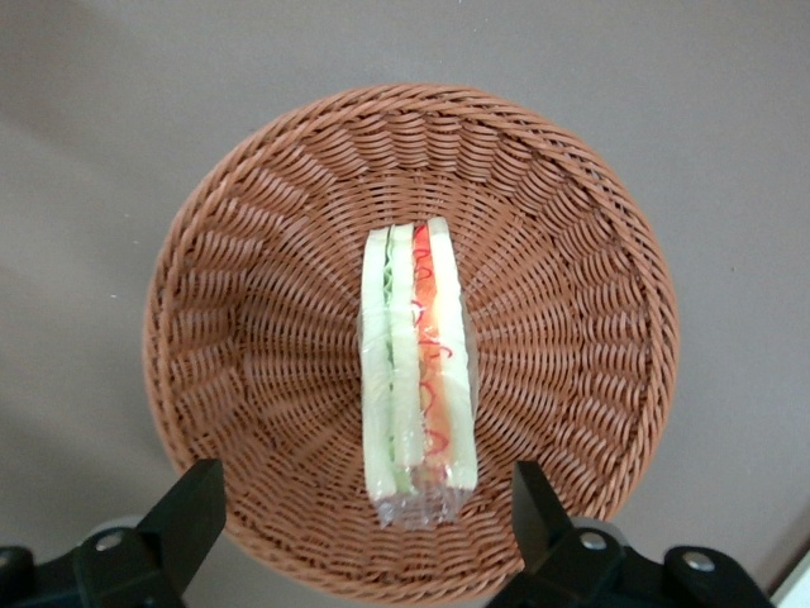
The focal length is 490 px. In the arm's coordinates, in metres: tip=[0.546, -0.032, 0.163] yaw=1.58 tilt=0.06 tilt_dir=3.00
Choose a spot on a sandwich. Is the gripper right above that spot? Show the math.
Sandwich: at (415, 374)
Spot straight below the gripper: (379, 417)
Gap right in the picture: about 0.016 m
Gap up in the picture: about 0.017 m
Picture right, in the arm's axes = (cos(yaw), sin(yaw)) = (cos(1.58), sin(1.58)) = (-0.009, 1.000)
Picture up, in the arm's axes = (-sin(yaw), cos(yaw)) = (-1.000, -0.009)
Move = gap right * picture right + gap up * picture up = 0.016 * (-0.009, 1.000) + 0.017 * (-1.000, -0.009) = (-0.017, 0.016) m
Target = tip + move = (0.546, -0.032) + (-0.017, 0.016) = (0.529, -0.016) m
Distance to move = sqrt((-0.017)^2 + 0.016^2) = 0.023 m
Lined up (within 0.02 m)? 0.023 >= 0.02, so no
